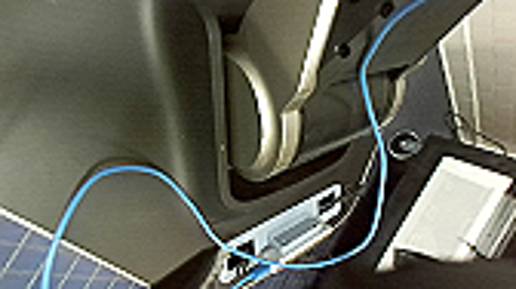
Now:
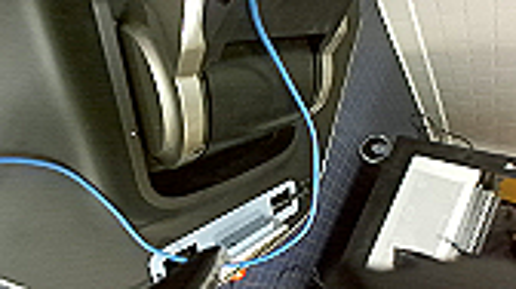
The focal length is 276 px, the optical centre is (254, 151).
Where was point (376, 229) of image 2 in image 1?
[396, 225]
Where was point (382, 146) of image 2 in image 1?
[410, 142]
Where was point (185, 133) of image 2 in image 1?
[280, 157]
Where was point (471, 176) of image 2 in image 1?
[501, 183]
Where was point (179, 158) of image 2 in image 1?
[267, 174]
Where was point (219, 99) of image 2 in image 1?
[312, 128]
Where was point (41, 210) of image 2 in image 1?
[141, 208]
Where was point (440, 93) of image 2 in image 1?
[478, 92]
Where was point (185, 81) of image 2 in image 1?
[289, 115]
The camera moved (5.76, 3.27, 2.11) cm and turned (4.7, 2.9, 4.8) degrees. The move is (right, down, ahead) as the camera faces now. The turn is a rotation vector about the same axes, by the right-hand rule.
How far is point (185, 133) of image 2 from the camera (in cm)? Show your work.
Same point in image 1: (280, 157)
Lens distortion: small
Corrected for the turn = (280, 157) rotated by (-4.7, -2.9, -4.8) degrees = (267, 178)
Disparity in x = 267 - 185 = 82 px
Pixels from centre = 267 - 254 = 13 px
Depth = (focal length * move right - pixels from centre * move ahead) / disparity = (276 * 5.76 - 13 * 2.11) / 82 = (1589.76 - 27.43) / 82 = 1562.33 / 82 = 19.1 cm
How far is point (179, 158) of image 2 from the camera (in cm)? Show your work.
Same point in image 1: (267, 174)
Lens distortion: small
Corrected for the turn = (267, 174) rotated by (-4.7, -2.9, -4.8) degrees = (256, 196)
Disparity in x = 256 - 179 = 77 px
Pixels from centre = 256 - 254 = 2 px
Depth = (focal length * move right - pixels from centre * move ahead) / disparity = (276 * 5.76 - 2 * 2.11) / 77 = (1589.76 - 4.22) / 77 = 1585.54 / 77 = 20.6 cm
